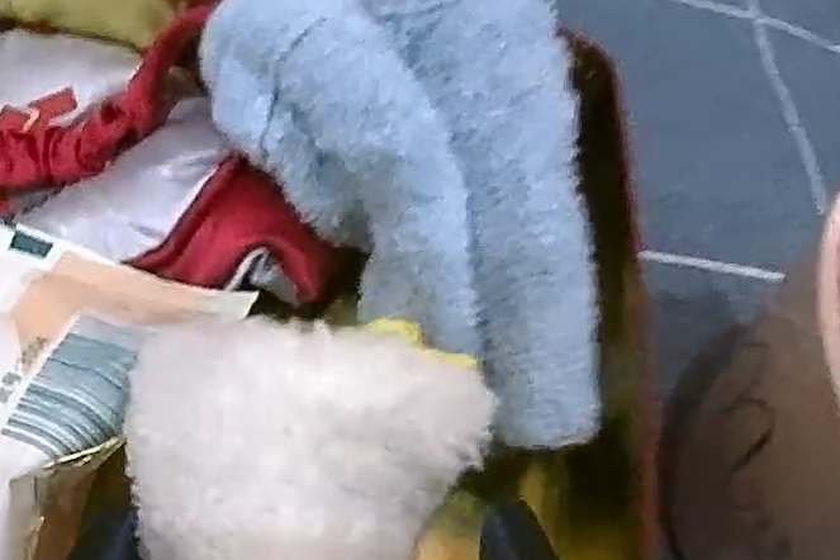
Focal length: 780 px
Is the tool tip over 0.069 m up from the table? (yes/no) No
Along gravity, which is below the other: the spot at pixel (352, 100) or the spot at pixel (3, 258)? The spot at pixel (3, 258)
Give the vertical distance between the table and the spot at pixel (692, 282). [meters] About 0.000 m
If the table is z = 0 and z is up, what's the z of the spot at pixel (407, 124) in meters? About 0.057 m
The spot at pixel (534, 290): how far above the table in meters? About 0.052 m
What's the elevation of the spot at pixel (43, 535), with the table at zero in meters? About 0.044 m
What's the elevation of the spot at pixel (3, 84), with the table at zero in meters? About 0.026 m
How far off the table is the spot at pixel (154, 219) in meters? About 0.032 m
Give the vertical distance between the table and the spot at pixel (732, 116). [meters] About 0.000 m
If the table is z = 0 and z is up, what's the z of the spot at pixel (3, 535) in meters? About 0.048 m
